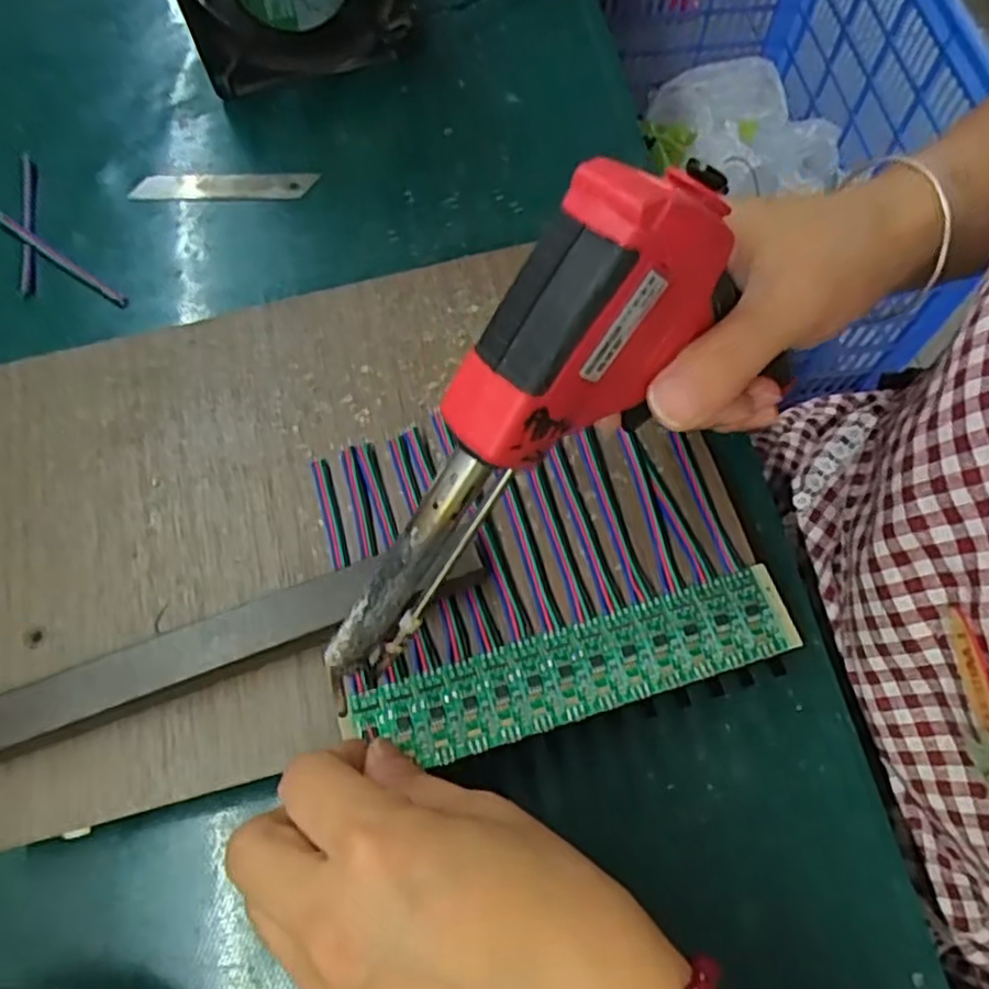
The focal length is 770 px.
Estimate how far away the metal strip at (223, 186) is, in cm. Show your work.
Edge pixels: (133, 188), (313, 186)
Physical size ≈ 9.9 cm
Apparent size = √((313 - 133)² + (188 - 186)²) = 180 px
Depth = focal length · physical size / apparent size = 770 · 9.9 / 180 = 42.4 cm
